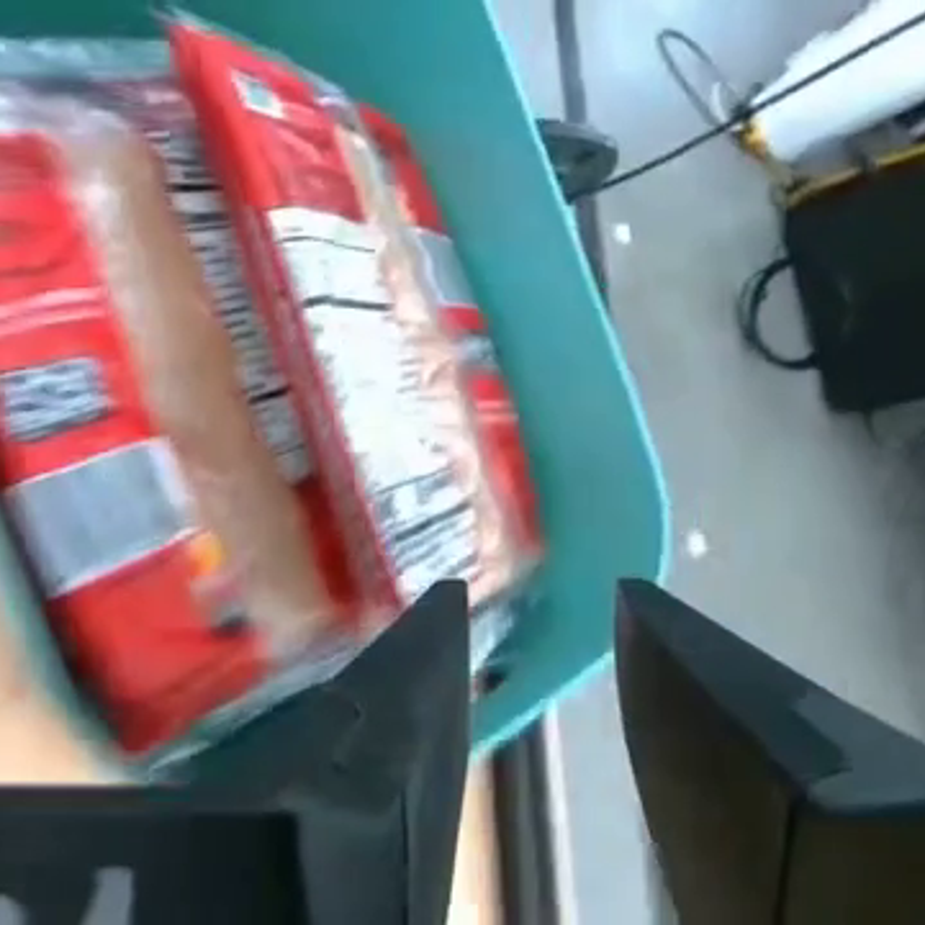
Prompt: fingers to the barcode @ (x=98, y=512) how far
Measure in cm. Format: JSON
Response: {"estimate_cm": 13.6}

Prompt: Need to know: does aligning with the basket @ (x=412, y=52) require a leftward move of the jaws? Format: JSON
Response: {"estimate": true}

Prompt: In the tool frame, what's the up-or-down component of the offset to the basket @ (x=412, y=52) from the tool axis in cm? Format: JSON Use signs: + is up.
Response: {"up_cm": 9.1}

